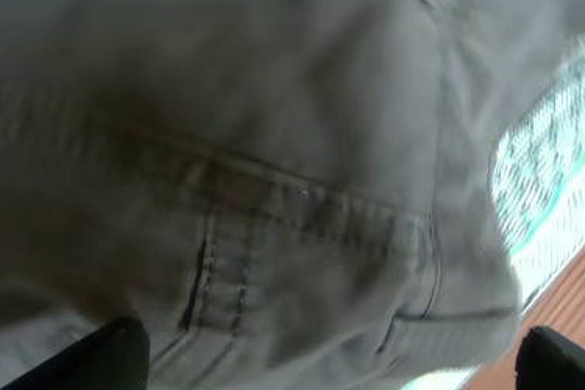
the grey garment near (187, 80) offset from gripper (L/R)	30mm left.
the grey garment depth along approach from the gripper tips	31mm.
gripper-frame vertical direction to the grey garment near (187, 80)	Up.
